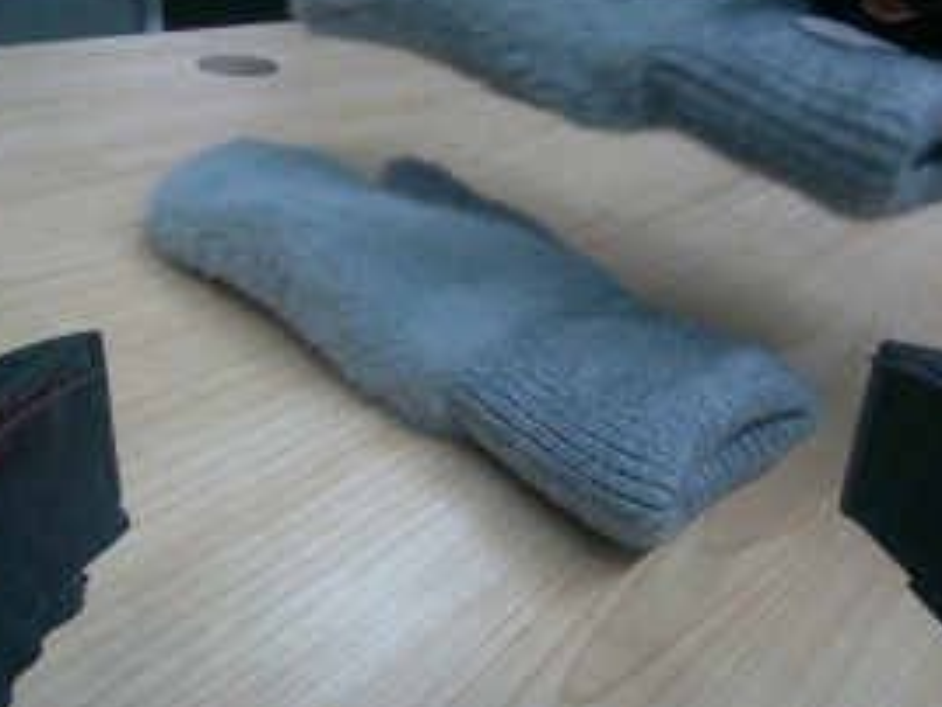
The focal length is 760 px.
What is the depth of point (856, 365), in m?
0.263
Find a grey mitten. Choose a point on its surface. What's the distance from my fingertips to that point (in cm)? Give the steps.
Where the fingertips would meet: at (474, 390), depth ~ 11.4 cm
Grey mitten: at (485, 330), depth ~ 21.1 cm
Forward = object depth - fingertip depth = 21.1 - 11.4 = 9.7 cm
Right of the fingertips ~ 1.1 cm
Down from the fingertips ~ -1.0 cm
Total distance = sqrt(forward**2 + right**2 + down**2) = sqrt(9.7**2 + 1.1**2 + (-1.0)**2) = 9.8 cm
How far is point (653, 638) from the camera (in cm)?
16.1
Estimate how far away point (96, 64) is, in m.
0.451
